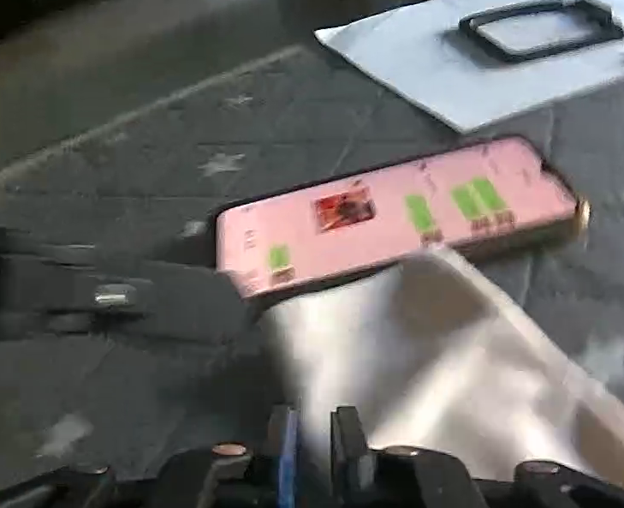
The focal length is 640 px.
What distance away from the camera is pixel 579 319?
0.197 meters

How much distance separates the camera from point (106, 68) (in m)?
2.773

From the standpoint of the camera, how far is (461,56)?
14.80 inches

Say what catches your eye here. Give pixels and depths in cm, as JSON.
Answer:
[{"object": "cream garment", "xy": [445, 360], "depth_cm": 15.8}]

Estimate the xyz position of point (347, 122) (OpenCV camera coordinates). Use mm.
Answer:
(19, -71, 339)

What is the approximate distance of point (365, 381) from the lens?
6.41 inches

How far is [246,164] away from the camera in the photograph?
0.326m

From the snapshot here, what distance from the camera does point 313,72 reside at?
0.405 m

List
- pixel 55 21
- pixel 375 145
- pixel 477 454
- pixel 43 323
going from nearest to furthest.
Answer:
pixel 43 323
pixel 477 454
pixel 375 145
pixel 55 21

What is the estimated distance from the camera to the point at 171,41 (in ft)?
9.285

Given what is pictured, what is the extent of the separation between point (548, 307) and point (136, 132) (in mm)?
289

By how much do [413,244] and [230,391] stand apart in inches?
3.30

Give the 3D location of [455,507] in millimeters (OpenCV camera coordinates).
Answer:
(18, 32, 74)

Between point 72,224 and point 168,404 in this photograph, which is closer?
point 168,404

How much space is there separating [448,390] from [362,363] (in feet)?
0.084

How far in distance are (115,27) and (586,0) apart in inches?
133.47

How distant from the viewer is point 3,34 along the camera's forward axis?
4064 millimetres

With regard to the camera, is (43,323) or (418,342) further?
(418,342)
